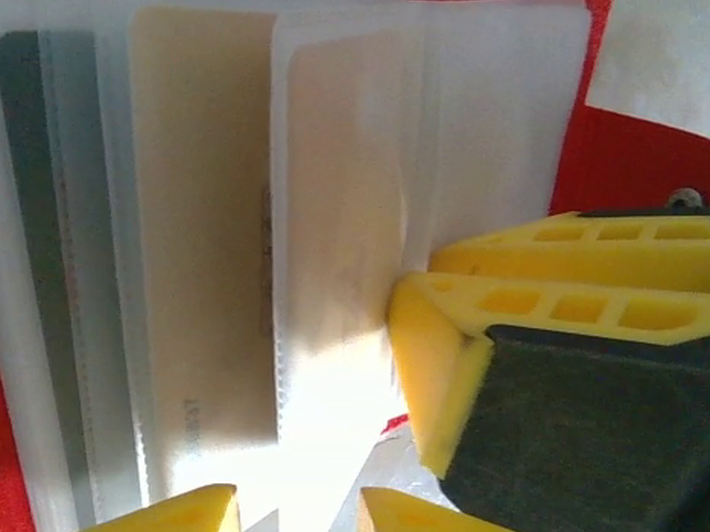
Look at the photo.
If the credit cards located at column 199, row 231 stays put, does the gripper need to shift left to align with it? Yes
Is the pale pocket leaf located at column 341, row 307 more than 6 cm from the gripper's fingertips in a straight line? No
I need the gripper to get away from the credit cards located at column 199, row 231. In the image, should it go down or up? Down
